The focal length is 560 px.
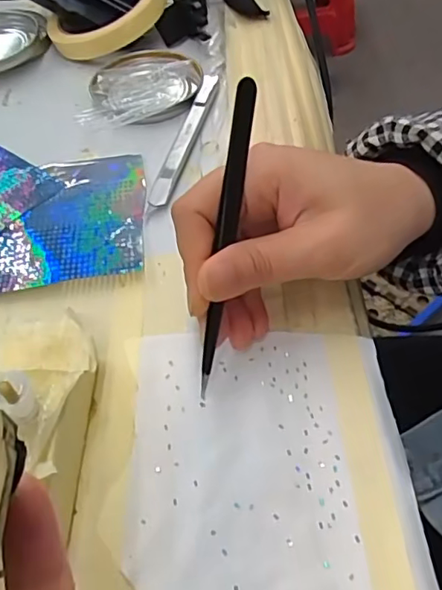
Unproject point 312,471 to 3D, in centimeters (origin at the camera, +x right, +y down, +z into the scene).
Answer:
(3.6, 6.9, 22.4)

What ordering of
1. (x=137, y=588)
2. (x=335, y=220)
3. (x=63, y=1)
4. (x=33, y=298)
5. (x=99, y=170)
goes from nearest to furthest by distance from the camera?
(x=137, y=588) < (x=335, y=220) < (x=33, y=298) < (x=99, y=170) < (x=63, y=1)

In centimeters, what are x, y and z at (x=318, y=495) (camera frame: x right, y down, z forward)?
(3.7, 7.6, 21.8)

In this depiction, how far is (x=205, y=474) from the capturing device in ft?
0.744

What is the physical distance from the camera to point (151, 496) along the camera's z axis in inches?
8.78

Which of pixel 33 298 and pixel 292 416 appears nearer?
pixel 292 416

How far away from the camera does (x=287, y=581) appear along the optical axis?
7.99 inches

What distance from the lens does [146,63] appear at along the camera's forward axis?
0.403 m

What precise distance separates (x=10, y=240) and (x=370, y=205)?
19.3 cm

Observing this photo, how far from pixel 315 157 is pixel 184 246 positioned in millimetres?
70

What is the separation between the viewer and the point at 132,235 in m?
0.302

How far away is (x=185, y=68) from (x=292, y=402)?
0.264 m

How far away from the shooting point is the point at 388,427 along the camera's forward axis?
23.4cm

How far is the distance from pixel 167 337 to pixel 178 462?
6.0 centimetres

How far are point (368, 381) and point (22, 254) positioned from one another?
18.8cm

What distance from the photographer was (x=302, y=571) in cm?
20.4

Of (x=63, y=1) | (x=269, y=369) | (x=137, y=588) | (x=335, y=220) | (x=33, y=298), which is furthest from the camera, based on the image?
(x=63, y=1)

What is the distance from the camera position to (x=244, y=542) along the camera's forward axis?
0.211 m

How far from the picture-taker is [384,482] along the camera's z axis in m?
0.220

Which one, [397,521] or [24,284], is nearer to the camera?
[397,521]

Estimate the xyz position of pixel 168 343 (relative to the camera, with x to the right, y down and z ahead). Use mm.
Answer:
(-25, 22, 263)

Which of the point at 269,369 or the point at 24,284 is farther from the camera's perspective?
the point at 24,284

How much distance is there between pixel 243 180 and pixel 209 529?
0.135 m
